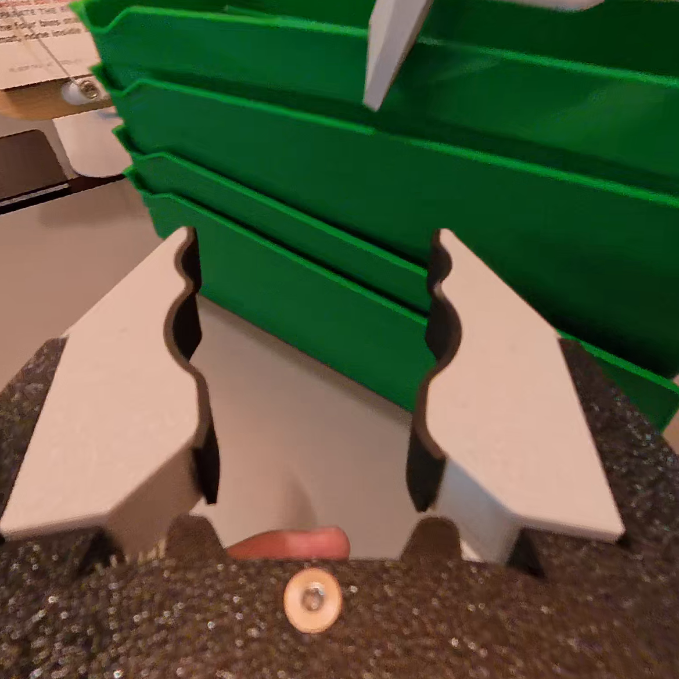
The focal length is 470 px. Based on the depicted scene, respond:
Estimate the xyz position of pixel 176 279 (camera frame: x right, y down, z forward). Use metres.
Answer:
(-0.038, -0.015, 0.106)

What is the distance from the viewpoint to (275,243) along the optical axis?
23.6 centimetres

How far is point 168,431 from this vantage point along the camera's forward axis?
0.074 m

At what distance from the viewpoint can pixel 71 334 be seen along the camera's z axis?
9.0 centimetres

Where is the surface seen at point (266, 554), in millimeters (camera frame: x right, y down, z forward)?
(-37, 101, 242)

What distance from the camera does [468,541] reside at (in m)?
0.076

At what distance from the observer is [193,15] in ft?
0.541

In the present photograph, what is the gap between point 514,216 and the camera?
15.5 centimetres

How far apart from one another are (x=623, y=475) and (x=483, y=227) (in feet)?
0.363

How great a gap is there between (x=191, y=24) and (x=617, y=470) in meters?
0.198

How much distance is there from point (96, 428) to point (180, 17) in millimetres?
171

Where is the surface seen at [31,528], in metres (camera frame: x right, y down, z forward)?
(-0.040, 0.024, 0.062)

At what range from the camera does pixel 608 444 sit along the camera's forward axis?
0.251 ft

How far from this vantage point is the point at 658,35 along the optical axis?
17.4cm

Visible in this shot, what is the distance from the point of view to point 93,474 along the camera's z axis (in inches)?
2.67
